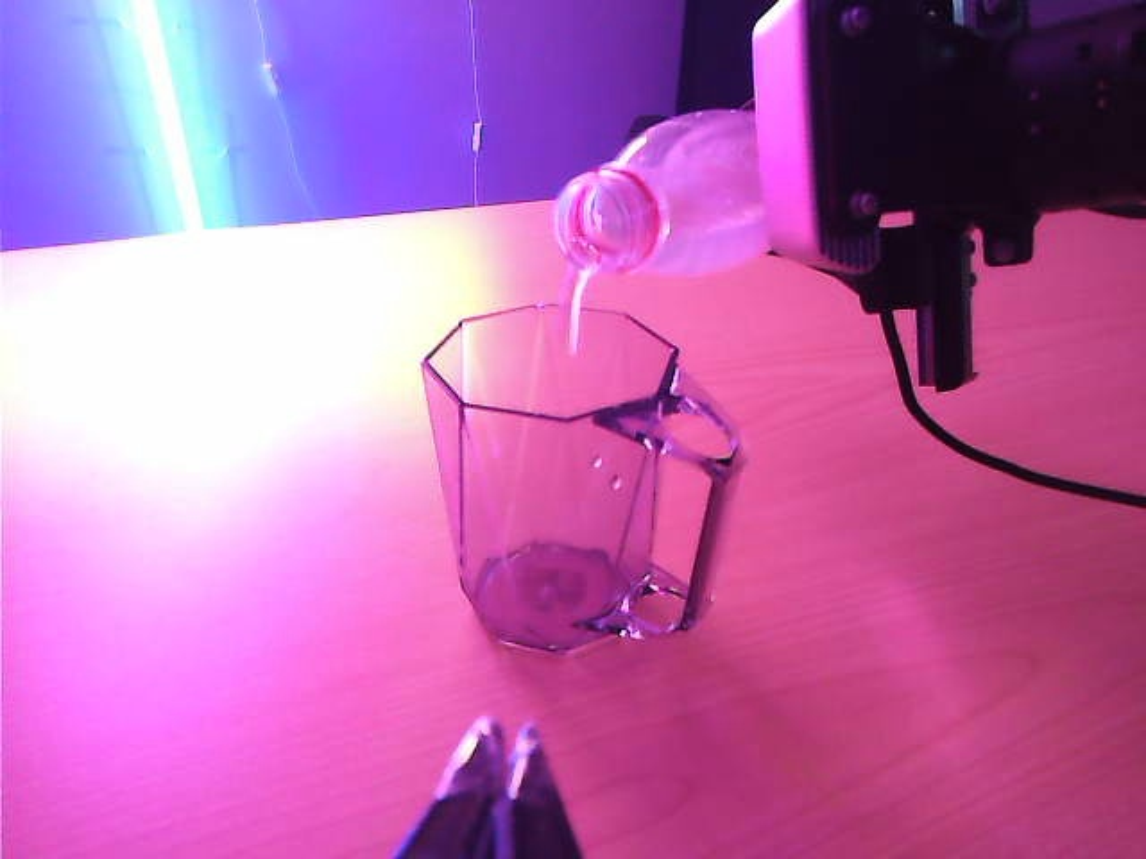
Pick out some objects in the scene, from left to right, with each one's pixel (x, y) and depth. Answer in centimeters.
white tube light: [149, 29], 150.5 cm
clear glass mug: [552, 457], 23.7 cm

